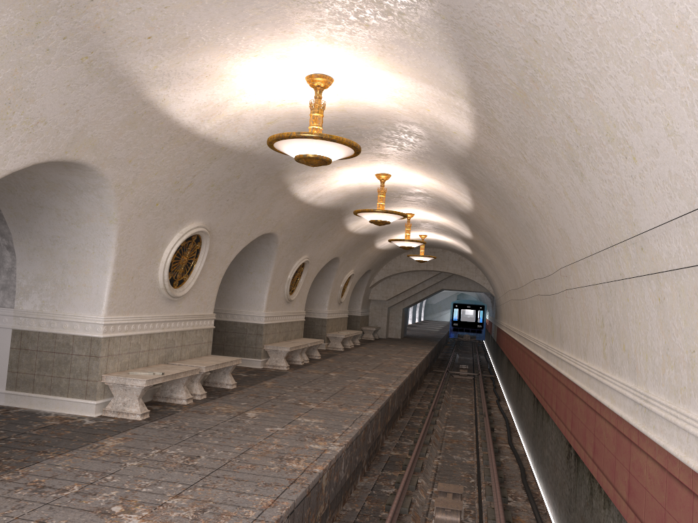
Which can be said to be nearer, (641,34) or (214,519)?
(641,34)

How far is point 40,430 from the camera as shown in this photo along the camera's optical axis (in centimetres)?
661

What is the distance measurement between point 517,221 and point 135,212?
5.02 meters

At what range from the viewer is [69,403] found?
24.6 feet

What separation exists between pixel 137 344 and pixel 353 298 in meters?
17.2

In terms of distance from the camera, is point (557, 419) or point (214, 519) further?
point (557, 419)

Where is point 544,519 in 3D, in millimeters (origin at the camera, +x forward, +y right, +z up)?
(7947, 2576, -3392)

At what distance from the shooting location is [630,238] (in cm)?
365

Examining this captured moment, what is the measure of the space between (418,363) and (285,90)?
37.9 feet

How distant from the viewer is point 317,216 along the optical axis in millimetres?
13187

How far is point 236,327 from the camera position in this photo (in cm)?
1349

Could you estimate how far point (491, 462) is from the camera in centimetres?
1028

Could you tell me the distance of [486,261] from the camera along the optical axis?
18436mm

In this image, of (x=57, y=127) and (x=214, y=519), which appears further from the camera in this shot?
(x=57, y=127)

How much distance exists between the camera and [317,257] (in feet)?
52.3

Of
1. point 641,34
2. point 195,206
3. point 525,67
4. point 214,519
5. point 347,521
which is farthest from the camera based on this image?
point 195,206

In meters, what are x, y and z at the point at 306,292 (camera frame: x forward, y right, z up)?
(16.44, -1.16, -0.84)

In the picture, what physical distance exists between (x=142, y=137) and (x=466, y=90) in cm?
349

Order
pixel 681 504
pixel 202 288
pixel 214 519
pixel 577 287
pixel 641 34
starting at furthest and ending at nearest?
pixel 202 288
pixel 577 287
pixel 214 519
pixel 681 504
pixel 641 34

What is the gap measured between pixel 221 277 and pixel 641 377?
798cm

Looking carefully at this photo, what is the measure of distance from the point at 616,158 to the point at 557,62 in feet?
2.09

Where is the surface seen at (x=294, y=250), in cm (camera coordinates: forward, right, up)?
(1392, -125, 24)

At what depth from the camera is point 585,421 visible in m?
5.79
